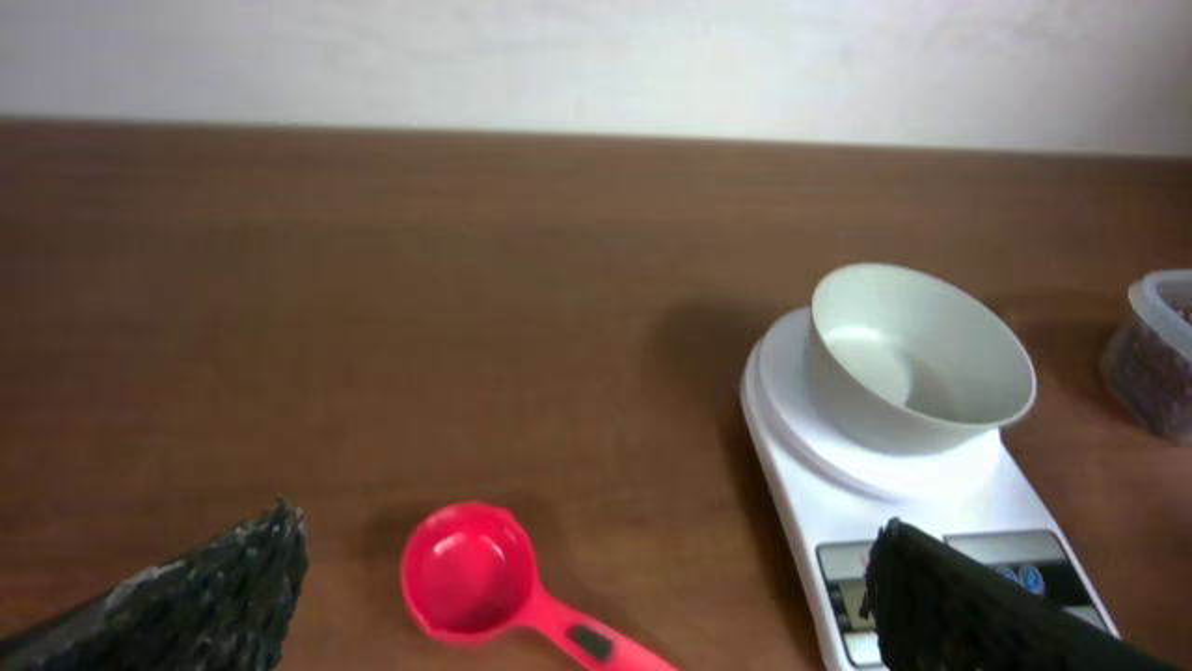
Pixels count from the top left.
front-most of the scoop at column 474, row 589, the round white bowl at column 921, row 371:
The scoop.
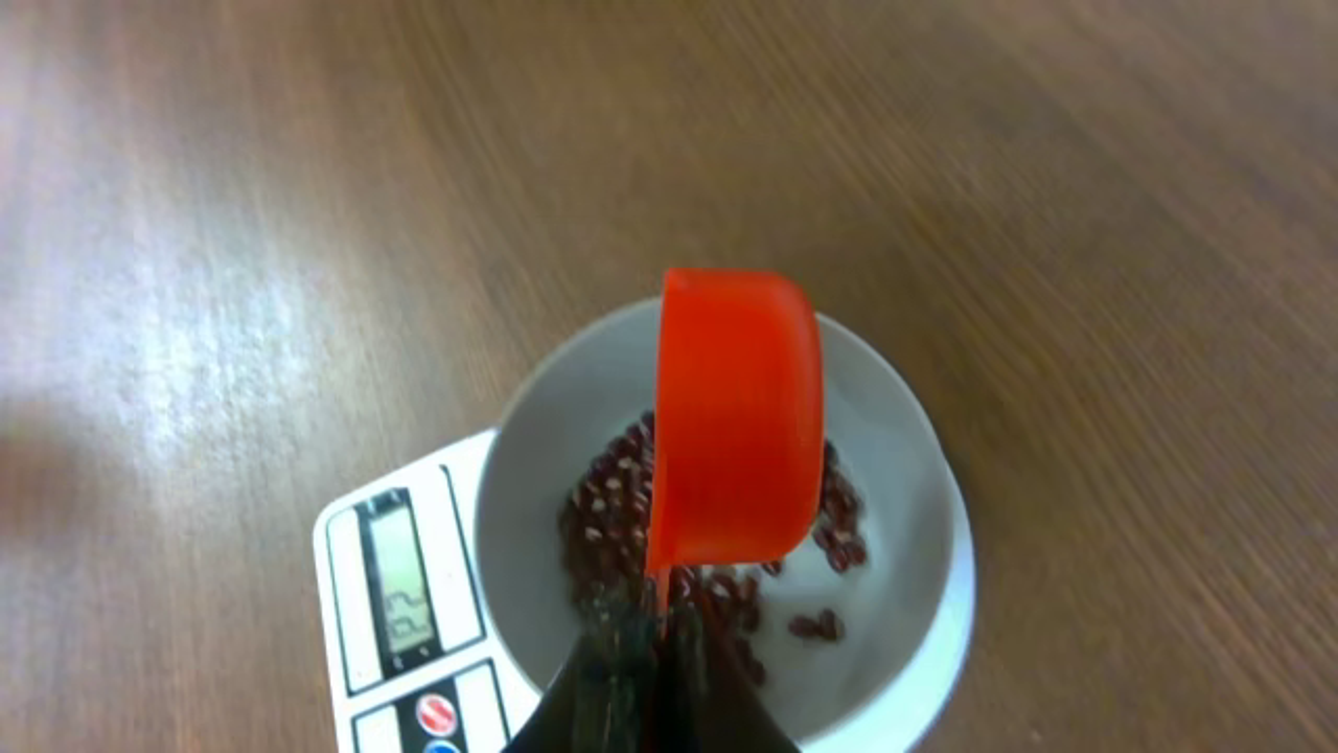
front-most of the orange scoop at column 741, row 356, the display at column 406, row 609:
The orange scoop.
